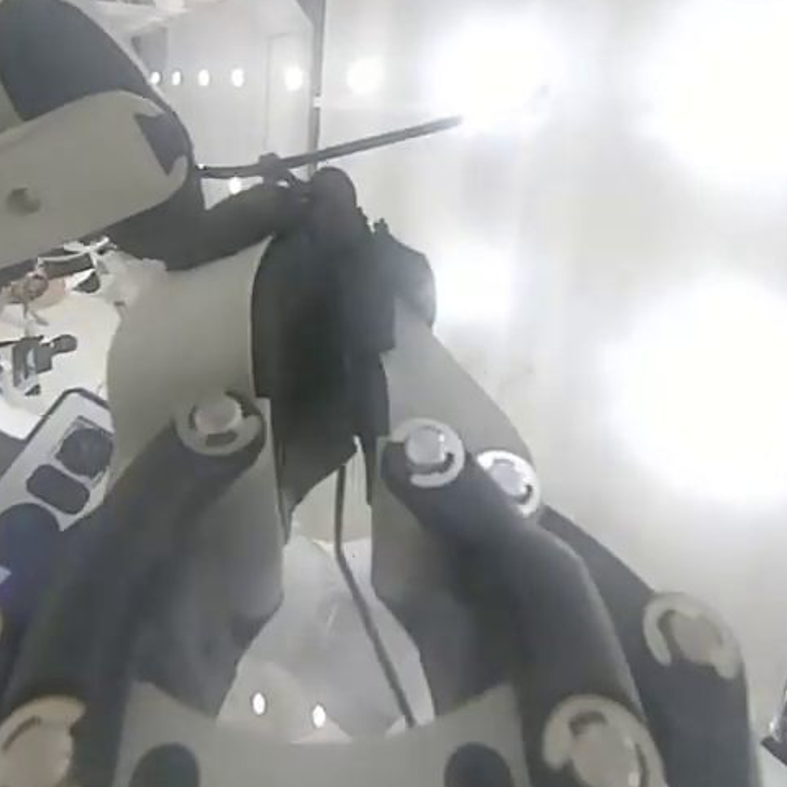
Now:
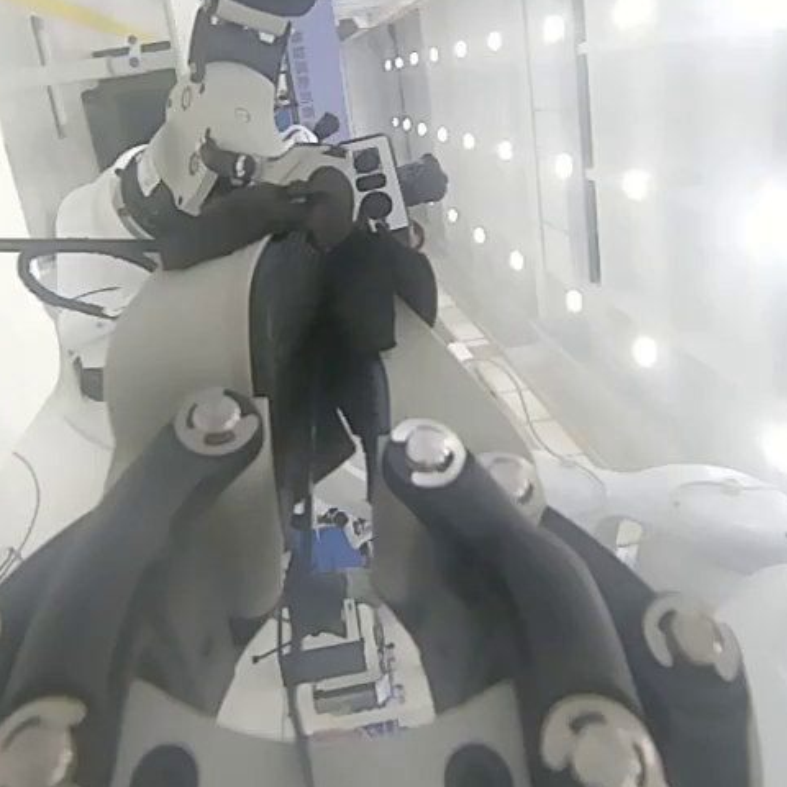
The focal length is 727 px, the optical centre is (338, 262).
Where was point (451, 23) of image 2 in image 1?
[197, 51]
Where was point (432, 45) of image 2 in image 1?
[175, 67]
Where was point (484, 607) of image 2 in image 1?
on the gripper
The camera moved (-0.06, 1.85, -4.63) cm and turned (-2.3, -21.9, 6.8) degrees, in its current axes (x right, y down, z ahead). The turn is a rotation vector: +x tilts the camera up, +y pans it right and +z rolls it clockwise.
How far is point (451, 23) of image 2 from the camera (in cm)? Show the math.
Same point in image 1: (197, 51)
Lens distortion: small
With the camera's turn undone = (197, 51) rotated by (2.3, 21.9, -6.8) degrees = (451, 22)
Parallax in y = 22 − 23 = -1 px, too small to triangulate
Estimated depth ≈ 710.5 cm
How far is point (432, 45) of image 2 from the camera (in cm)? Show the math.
Same point in image 1: (175, 67)
Lens distortion: small
With the camera's turn undone = (175, 67) rotated by (2.3, 21.9, -6.8) degrees = (432, 43)
Parallax in y = 43 − 45 = -2 px, too small to triangulate
Estimated depth ≈ 735.0 cm
